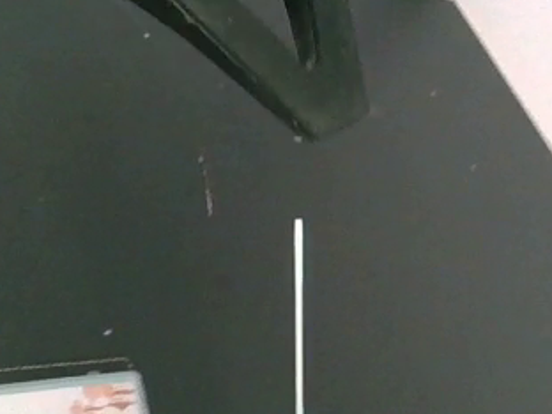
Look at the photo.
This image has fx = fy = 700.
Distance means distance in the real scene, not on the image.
Straight-line distance, the spot at pixel 305,18 to the spot at pixel 540,137: 65.9 cm.
Of the spot at pixel 283,280 and the spot at pixel 540,137, the more distant from the viewpoint is the spot at pixel 540,137.
Relative to the camera, the spot at pixel 305,18 sits at a depth of 15.1 cm.
The camera is separated from the spot at pixel 167,245 by 33.8 cm.
